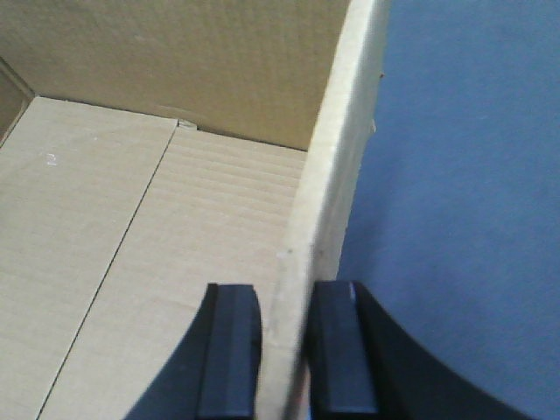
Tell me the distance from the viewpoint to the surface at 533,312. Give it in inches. 16.5
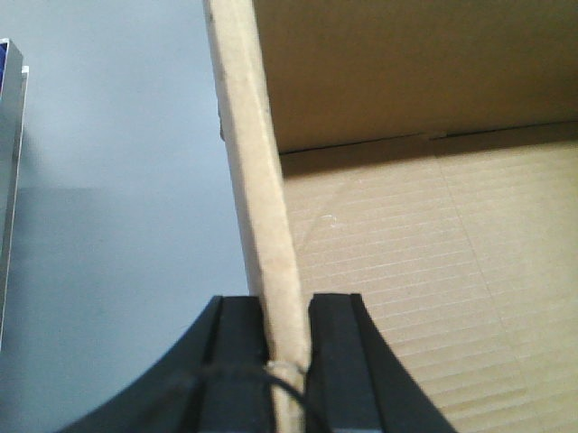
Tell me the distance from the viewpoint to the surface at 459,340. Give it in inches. 11.7
